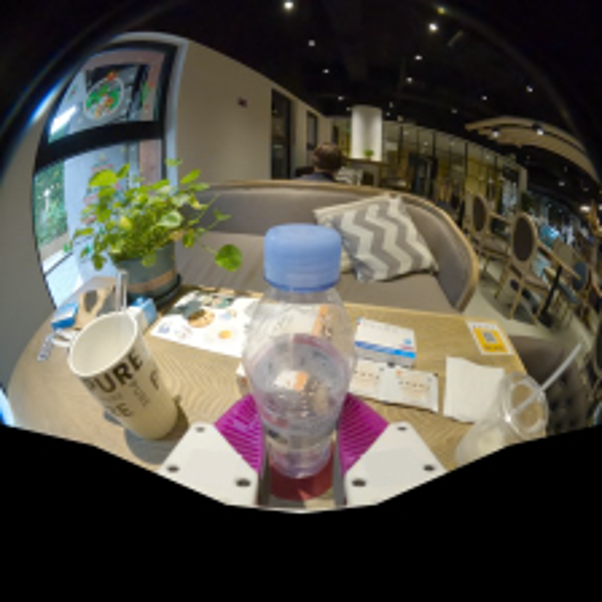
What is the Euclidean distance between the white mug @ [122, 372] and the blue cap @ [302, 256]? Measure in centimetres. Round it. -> approx. 18 cm
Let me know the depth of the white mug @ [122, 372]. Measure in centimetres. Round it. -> approx. 14 cm
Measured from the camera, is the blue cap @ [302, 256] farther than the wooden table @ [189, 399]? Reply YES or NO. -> NO
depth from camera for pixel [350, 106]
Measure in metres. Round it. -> approx. 3.94 m
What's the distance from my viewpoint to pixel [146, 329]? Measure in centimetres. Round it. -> approx. 35 cm
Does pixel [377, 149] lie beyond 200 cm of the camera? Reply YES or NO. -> YES
